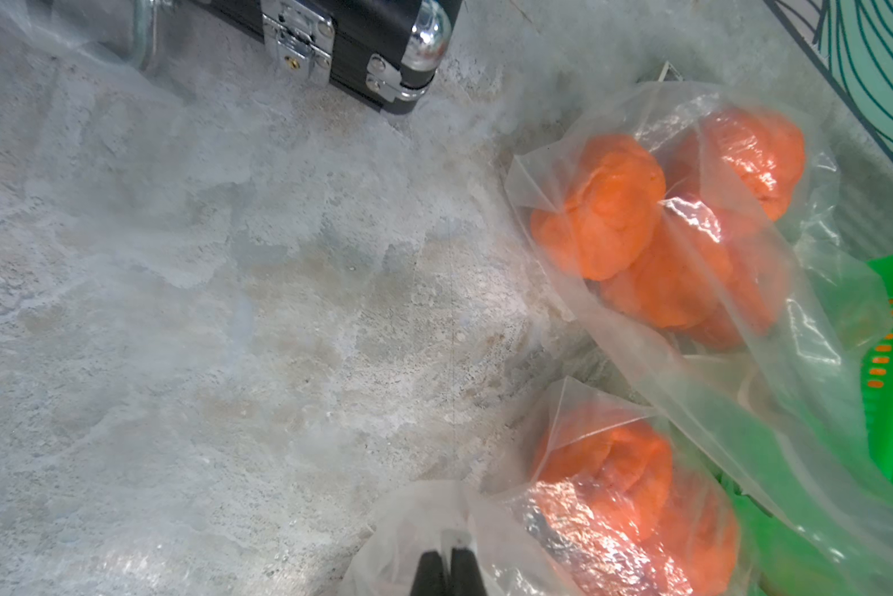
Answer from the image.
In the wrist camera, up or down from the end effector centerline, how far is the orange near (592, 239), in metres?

up 0.048 m

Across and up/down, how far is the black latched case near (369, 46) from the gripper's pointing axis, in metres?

left 0.029 m and up 0.118 m

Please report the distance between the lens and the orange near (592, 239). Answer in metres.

0.184 m

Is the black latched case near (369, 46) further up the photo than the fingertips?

yes

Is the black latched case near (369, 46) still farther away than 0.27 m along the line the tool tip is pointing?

no

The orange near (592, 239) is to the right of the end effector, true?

yes

